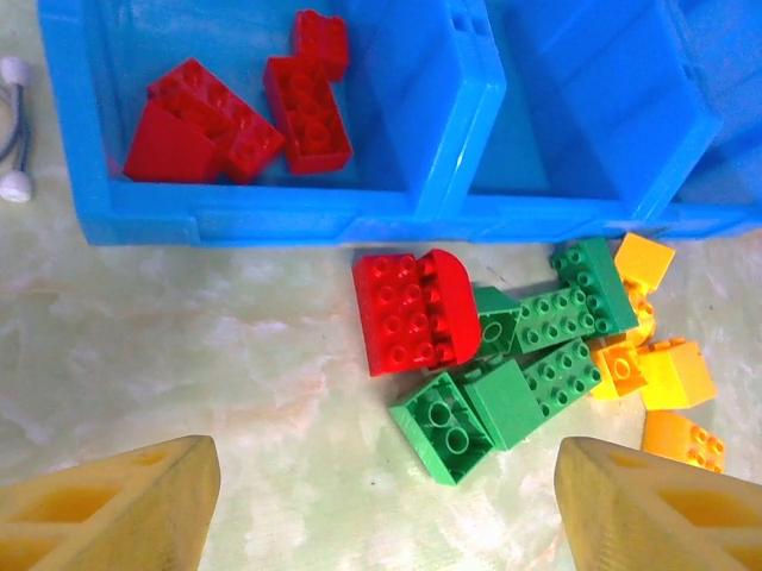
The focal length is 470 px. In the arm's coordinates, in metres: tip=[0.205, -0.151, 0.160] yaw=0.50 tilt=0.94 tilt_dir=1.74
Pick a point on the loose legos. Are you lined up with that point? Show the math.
Loose legos: pixel (524, 345)
Going straight down, the gripper lands at: (261, 447)
Gap right in the picture: about 0.143 m
Gap up in the picture: about 0.060 m
Picture right, in the arm's axes = (cos(yaw), sin(yaw)) = (cos(0.50), sin(0.50)) = (0.878, 0.479)
Picture up, in the arm's axes = (-sin(yaw), cos(yaw)) = (-0.479, 0.878)
Move = gap right * picture right + gap up * picture up = 0.143 * (0.878, 0.479) + 0.060 * (-0.479, 0.878) = (0.097, 0.121) m
Goal = tip + move = (0.205, -0.151) + (0.097, 0.121) = (0.302, -0.030) m
Length of the move = sqrt(0.097^2 + 0.121^2) = 0.155 m
Lined up (within 0.02 m)? 0.155 >= 0.02, so no
